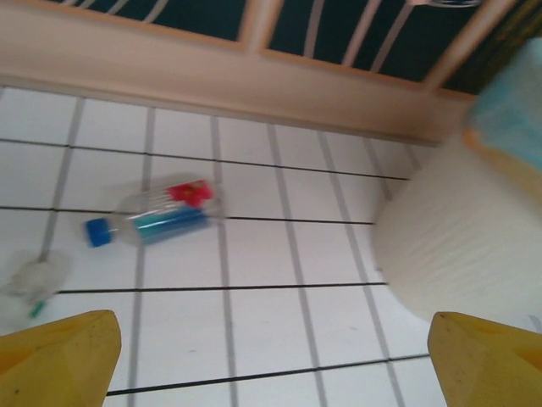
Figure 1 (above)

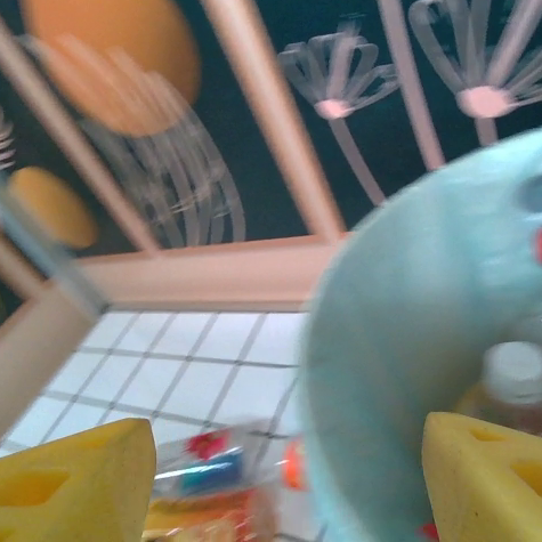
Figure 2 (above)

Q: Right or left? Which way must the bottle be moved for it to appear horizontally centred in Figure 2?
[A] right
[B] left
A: [B] left
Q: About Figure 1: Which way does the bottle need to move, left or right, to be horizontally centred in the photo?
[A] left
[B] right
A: [B] right
